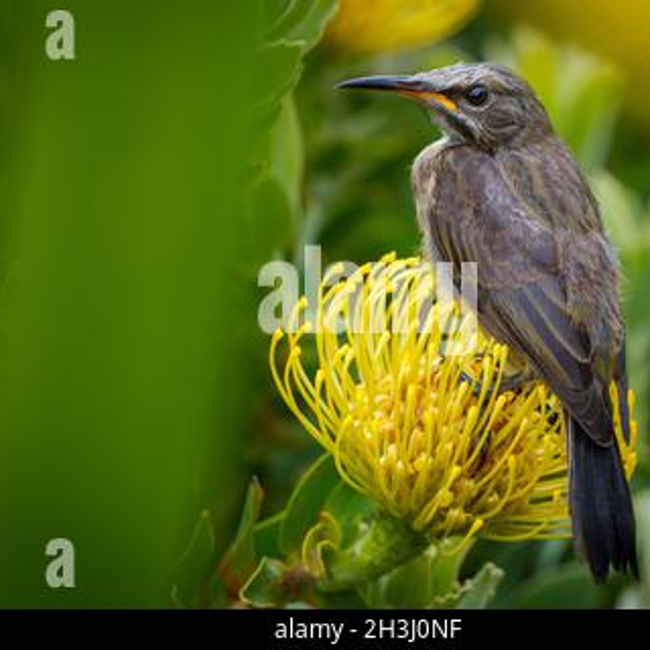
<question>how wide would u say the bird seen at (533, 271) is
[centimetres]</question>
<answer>4.9 centimetres wide.</answer>
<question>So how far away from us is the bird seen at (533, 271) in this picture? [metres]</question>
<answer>About 0.719 metres from the camera.</answer>
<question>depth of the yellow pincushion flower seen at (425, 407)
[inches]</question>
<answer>26.8 inches, roughly.</answer>
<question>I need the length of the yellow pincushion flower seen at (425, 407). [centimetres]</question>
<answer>About 10.2 centimetres, I think.</answer>
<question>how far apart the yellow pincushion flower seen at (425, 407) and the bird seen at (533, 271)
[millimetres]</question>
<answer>Roughly 64 millimetres.</answer>
